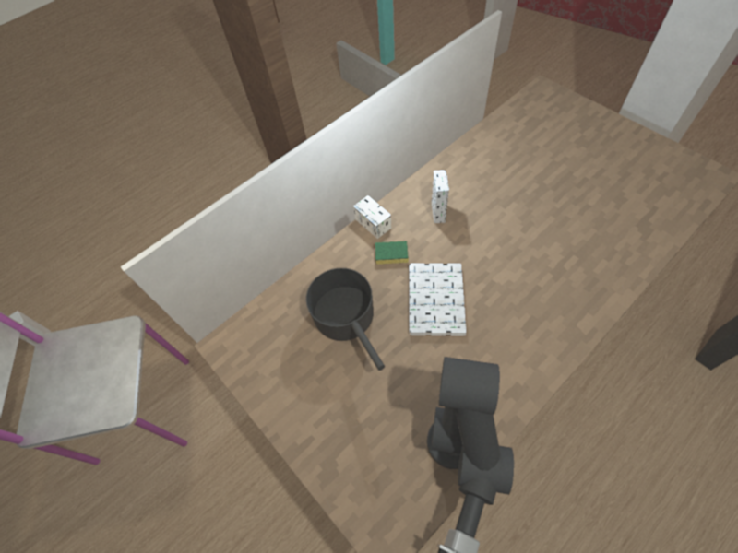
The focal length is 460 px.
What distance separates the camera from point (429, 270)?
1490 mm

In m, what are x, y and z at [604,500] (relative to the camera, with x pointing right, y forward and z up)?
(0.908, 1.754, -0.862)

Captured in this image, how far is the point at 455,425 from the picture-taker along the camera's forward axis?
1.00 meters

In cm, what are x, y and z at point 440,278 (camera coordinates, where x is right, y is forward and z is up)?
(23.1, 147.1, -0.7)

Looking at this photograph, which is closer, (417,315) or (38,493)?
(417,315)

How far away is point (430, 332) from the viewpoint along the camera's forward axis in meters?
1.38

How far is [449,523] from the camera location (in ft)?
5.75

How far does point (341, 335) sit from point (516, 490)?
1.03m

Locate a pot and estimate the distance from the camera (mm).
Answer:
(342,307), 1462 mm

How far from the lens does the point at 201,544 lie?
1776 mm

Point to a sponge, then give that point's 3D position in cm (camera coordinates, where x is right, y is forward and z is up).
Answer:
[391,252], at (7.6, 152.6, 7.9)

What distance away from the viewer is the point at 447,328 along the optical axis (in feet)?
4.53

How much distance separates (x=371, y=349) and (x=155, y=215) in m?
1.98

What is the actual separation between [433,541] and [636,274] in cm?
121.2

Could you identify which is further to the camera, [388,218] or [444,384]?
[388,218]

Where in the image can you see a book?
(436, 300)

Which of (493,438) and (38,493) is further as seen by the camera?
(38,493)

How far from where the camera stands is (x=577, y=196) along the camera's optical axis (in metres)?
1.63

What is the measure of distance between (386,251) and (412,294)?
0.18 metres

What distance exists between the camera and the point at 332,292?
1.49m

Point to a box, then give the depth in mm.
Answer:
(440,196), 1492 mm
